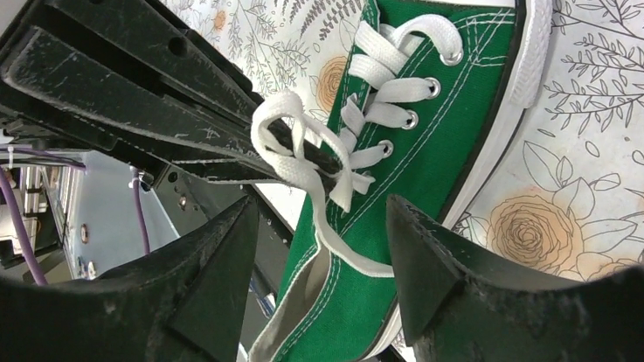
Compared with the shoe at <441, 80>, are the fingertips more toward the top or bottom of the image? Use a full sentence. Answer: The fingertips are closer to the bottom edge than the shoe at <441, 80>.
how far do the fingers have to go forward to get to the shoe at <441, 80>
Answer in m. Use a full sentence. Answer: Along the gripper's pointing direction, the shoe at <441, 80> lies ahead of the fingertips by 0.050 m.
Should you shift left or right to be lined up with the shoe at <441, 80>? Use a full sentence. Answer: To reach the shoe at <441, 80>, the hand has to go right.
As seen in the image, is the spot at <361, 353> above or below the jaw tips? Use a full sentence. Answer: The spot at <361, 353> appears below the jaw tips in the image.
